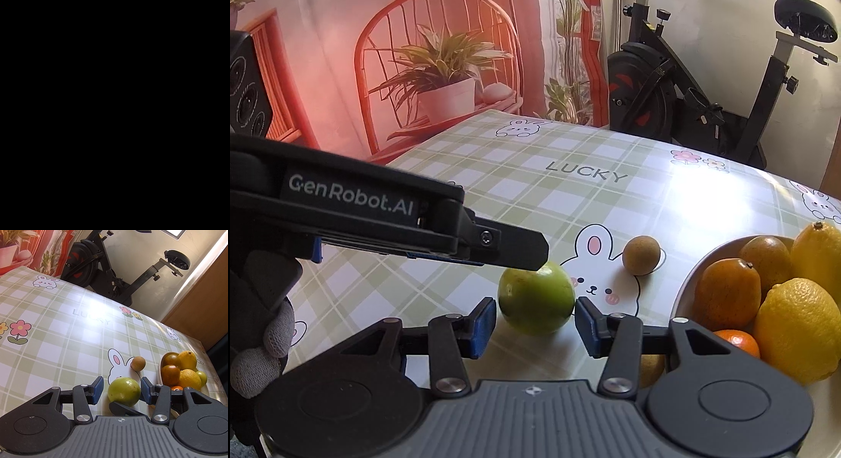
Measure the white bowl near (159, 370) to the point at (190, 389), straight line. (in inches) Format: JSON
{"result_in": 5.9}
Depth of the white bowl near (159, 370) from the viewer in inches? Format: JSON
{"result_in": 9.0}
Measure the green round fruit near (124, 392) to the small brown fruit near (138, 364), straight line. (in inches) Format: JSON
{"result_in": 3.7}
